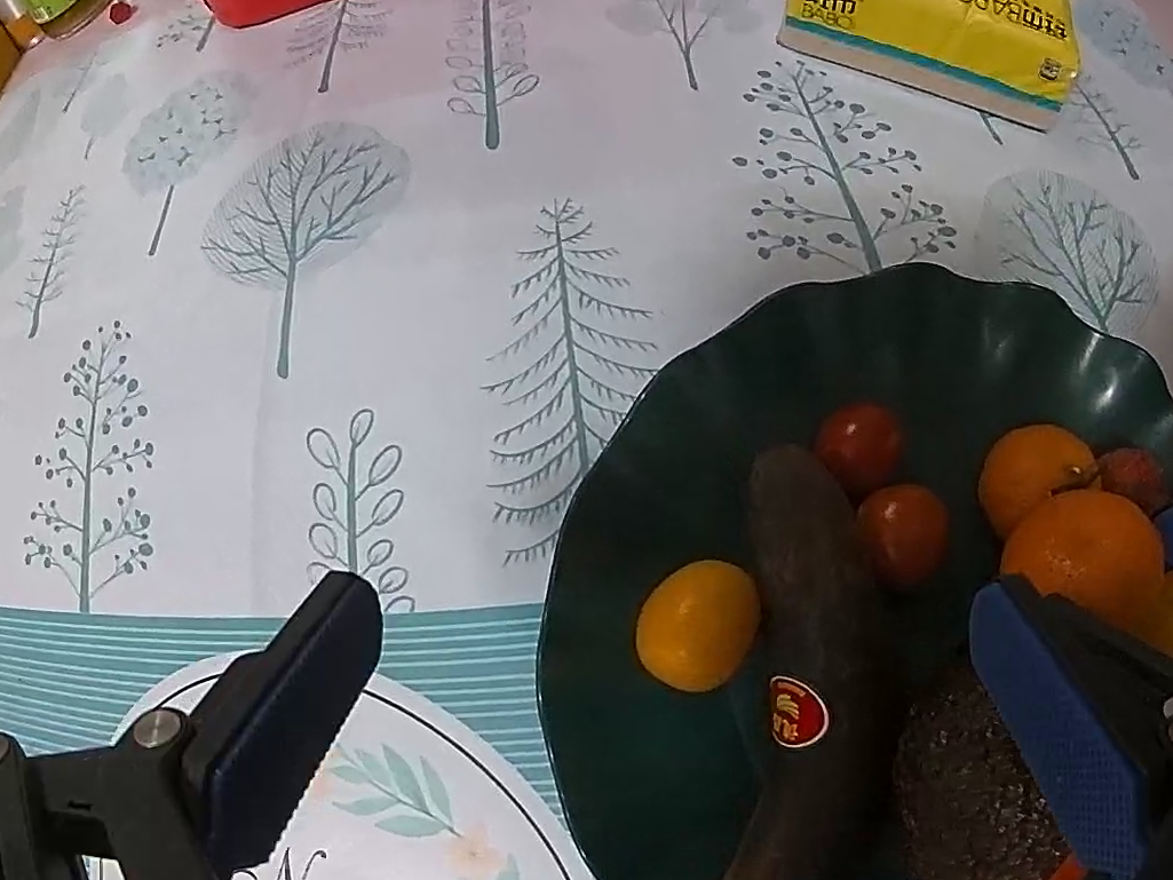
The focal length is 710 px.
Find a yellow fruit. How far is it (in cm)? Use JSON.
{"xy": [694, 635], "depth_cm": 16.8}
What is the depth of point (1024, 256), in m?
0.253
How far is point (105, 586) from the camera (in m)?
0.193
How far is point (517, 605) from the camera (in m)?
0.200
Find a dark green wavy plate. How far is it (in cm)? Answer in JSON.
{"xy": [656, 769], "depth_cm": 16.9}
